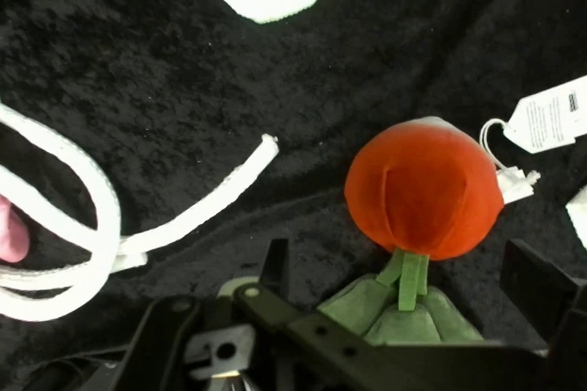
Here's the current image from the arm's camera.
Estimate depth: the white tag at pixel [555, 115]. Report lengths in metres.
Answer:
That's 0.234 m.
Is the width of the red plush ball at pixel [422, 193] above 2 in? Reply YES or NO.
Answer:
YES.
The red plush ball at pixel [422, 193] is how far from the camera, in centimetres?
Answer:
It's roughly 19.1 cm from the lens.
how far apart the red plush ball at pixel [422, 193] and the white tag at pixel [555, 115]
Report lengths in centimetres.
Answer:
I get 10.9 cm.
